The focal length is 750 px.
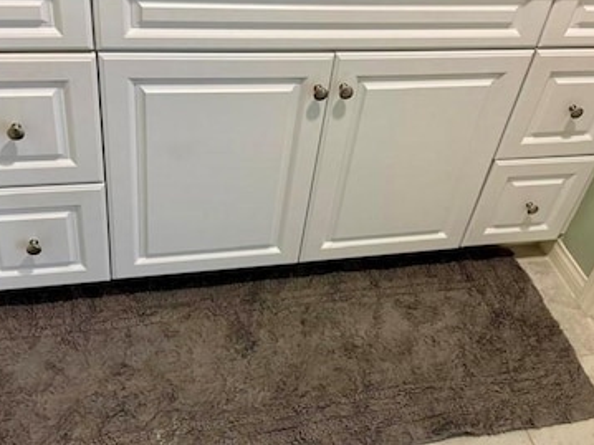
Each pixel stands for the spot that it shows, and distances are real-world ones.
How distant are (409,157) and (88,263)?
2.36 feet

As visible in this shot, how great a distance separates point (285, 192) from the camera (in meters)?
1.59

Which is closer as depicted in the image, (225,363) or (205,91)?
(205,91)

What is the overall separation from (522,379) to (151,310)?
850 millimetres

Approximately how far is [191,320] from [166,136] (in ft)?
1.56

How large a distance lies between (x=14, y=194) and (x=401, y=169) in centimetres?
78

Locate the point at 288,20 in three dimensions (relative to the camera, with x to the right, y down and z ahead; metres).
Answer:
(-0.01, -0.35, 1.31)

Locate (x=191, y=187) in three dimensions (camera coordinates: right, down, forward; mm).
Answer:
(-213, -70, 1519)

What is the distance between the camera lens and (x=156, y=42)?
128cm

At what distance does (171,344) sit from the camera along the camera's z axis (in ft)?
5.39

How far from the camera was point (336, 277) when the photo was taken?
1854mm

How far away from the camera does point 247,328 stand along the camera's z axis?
5.58 ft

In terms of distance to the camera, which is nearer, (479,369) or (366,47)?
(366,47)

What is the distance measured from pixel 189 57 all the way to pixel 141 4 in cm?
12

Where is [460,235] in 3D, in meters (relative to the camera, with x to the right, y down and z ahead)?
(0.40, 0.03, 1.81)

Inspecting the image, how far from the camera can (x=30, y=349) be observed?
1.60m

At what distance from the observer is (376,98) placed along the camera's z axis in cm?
146

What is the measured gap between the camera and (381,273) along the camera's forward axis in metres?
1.88

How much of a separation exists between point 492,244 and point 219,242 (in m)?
0.71

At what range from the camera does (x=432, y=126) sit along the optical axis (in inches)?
61.0
